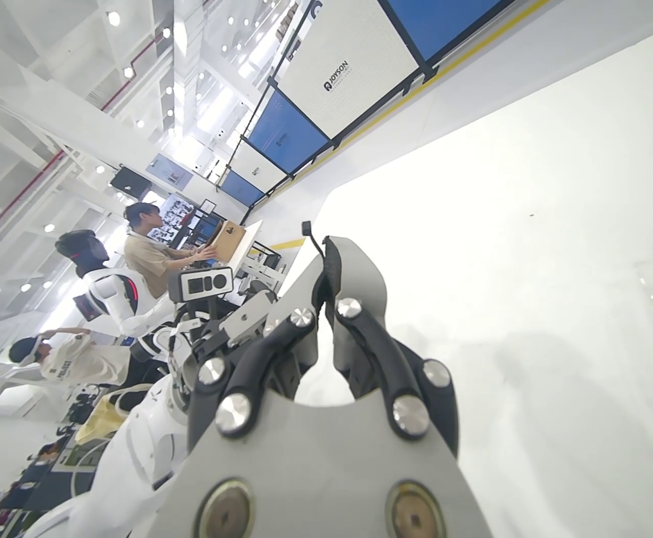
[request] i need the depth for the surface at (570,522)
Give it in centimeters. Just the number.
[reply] 14.2
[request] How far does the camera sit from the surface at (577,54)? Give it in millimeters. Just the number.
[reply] 1027
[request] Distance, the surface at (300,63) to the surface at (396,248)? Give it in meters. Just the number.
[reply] 2.703
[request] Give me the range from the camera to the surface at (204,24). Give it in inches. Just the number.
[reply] 145.8
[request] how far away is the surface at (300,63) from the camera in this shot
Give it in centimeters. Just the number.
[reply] 226.3
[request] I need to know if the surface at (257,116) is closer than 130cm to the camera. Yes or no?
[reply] No.
